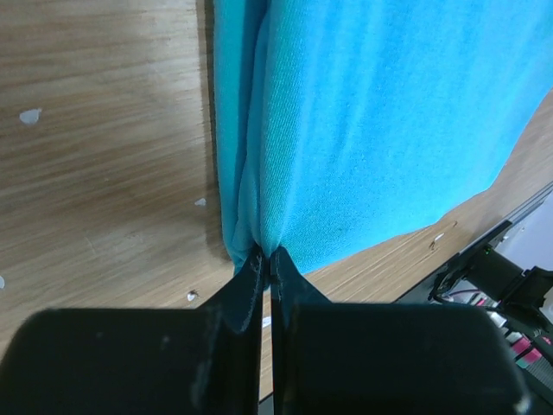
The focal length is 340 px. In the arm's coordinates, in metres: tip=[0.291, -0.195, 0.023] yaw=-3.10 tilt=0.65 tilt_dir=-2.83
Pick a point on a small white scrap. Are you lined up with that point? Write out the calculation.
Small white scrap: pixel (29, 117)
Going straight down, the gripper lands at: (255, 235)
Gap right in the picture ≈ -0.061 m
Gap up in the picture ≈ 0.076 m
Picture right, in the arm's axes = (cos(yaw), sin(yaw)) = (cos(-3.10), sin(-3.10)) = (-0.999, -0.042)
Picture up, in the arm's axes = (-sin(yaw), cos(yaw)) = (0.042, -0.999)
Move = gap right × picture right + gap up × picture up = -0.061 × (-0.999, -0.042) + 0.076 × (0.042, -0.999) = (0.064, -0.073) m
Target = tip + move = (0.291, -0.195) + (0.064, -0.073) = (0.355, -0.268) m
Distance to move = √(0.064² + (-0.073)²) = 0.097 m
Lined up (within 0.02 m)? 0.097 ≥ 0.02, so no
